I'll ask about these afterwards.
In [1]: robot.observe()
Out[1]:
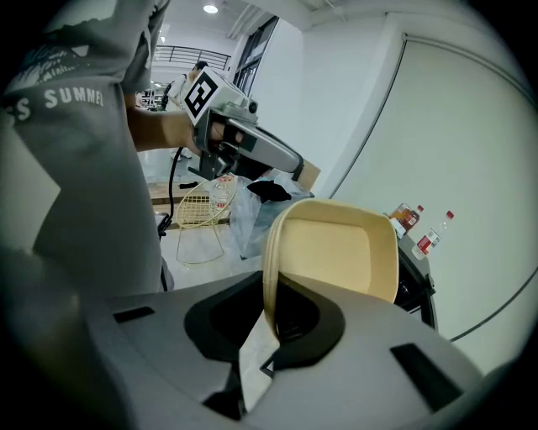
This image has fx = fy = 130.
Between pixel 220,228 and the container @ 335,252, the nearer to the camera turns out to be the container @ 335,252.
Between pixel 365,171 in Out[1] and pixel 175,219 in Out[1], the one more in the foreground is pixel 365,171 in Out[1].
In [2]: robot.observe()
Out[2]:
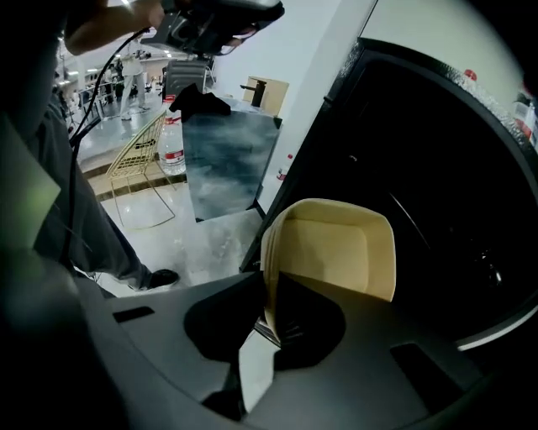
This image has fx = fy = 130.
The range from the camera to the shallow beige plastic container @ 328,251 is 147 mm.
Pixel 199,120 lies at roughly 432 mm from the camera.
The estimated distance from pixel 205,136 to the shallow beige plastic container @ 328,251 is 659 mm.
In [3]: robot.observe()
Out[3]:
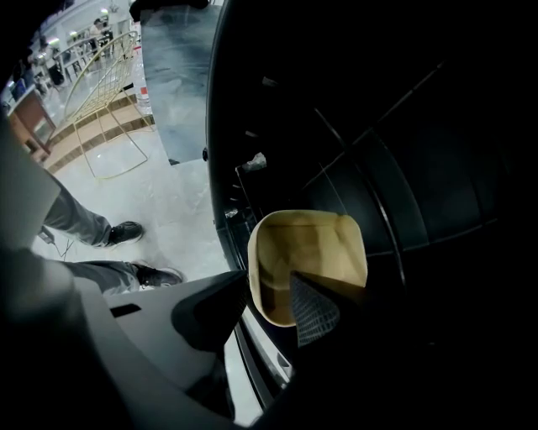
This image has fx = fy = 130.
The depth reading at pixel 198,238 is 635 mm.
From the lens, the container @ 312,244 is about 138 mm away.
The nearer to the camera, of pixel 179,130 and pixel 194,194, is pixel 179,130.
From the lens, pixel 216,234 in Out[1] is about 1426 mm away.
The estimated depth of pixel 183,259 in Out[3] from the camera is 571 mm.
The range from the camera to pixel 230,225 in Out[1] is 1525 mm.
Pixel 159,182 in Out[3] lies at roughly 639 mm from the camera.
